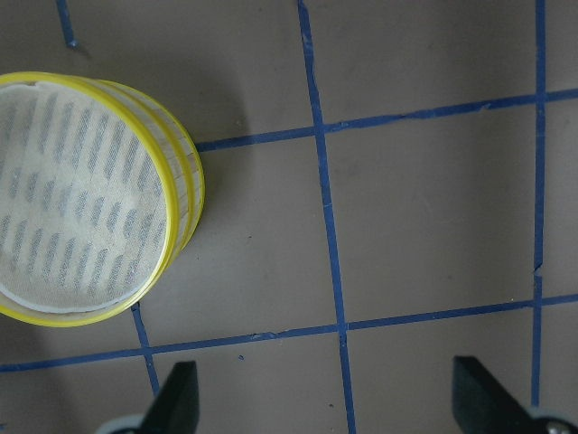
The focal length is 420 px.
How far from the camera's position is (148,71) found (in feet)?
1.452

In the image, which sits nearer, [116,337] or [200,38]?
[200,38]

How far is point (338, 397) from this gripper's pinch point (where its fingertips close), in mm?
426

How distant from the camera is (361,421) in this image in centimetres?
55.4

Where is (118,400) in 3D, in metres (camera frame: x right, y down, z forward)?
(-0.225, 0.241, 0.549)

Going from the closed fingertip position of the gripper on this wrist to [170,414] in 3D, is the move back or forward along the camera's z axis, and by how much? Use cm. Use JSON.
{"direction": "back", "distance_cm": 4.6}

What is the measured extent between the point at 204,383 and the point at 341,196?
0.980ft

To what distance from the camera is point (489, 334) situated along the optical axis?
52.0cm

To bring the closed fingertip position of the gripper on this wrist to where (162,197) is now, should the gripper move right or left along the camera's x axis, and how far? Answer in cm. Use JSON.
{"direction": "left", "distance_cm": 13.1}

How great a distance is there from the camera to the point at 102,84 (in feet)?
1.216

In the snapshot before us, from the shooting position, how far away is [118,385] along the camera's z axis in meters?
0.542

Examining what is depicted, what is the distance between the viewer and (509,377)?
0.535 metres

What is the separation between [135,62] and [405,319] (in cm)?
42.6

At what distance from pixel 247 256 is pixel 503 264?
30.3cm

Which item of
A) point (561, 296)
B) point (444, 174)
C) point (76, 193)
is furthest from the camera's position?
point (561, 296)

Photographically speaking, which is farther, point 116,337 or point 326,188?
point 116,337

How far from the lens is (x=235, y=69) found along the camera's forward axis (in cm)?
44.2

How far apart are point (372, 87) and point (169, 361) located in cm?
41.0

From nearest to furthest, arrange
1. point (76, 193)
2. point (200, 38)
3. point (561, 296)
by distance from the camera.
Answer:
point (76, 193)
point (200, 38)
point (561, 296)

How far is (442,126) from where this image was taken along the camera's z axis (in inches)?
17.75

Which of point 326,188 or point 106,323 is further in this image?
point 106,323

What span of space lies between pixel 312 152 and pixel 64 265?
0.906 feet

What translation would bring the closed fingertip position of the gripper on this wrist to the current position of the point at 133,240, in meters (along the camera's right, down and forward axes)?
(-0.163, -0.035, 0.242)

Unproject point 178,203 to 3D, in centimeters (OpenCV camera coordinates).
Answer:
(-9.7, -1.1, 36.3)

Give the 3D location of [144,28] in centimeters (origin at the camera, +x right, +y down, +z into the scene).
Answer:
(-15.1, -19.4, 43.2)

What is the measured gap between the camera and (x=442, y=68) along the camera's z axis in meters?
0.436

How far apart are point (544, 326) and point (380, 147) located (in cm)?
30.6
